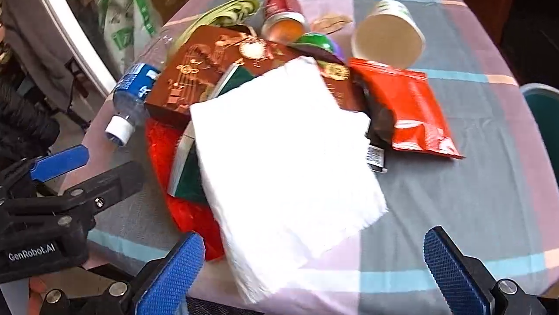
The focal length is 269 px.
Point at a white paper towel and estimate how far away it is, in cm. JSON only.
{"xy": [283, 159], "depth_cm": 16.6}
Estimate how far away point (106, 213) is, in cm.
21.6
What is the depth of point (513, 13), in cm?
70.6
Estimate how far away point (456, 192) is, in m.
0.191
